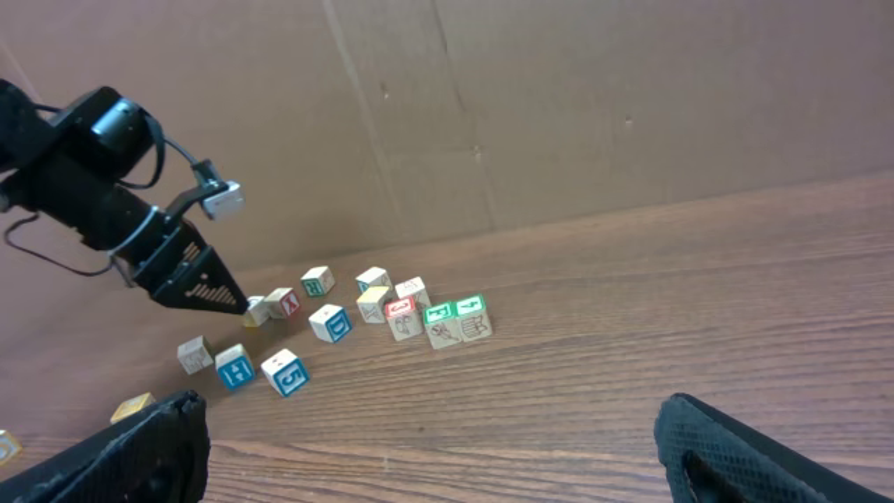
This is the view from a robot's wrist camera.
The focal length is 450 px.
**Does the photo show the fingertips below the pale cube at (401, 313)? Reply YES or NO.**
YES.

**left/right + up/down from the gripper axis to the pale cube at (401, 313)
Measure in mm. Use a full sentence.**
To center the pale cube at (401, 313) on the tool axis, the gripper moves 45 mm left and 181 mm down.

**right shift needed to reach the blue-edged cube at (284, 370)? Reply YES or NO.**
NO.

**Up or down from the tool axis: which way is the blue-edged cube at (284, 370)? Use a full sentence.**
In the tool frame, pointing straight at the blue-edged cube at (284, 370) requires the gripper to move down.

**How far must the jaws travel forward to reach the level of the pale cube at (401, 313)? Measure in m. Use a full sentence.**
Ignoring sideways offset, the pale cube at (401, 313) is ahead of the fingertips along the tool axis by 0.323 m.

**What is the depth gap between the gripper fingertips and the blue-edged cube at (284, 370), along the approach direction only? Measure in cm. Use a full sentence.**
Along the tool axis, the blue-edged cube at (284, 370) sits beyond the tool tip by 27.9 cm.

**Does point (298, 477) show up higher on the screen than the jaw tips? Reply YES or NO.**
NO.

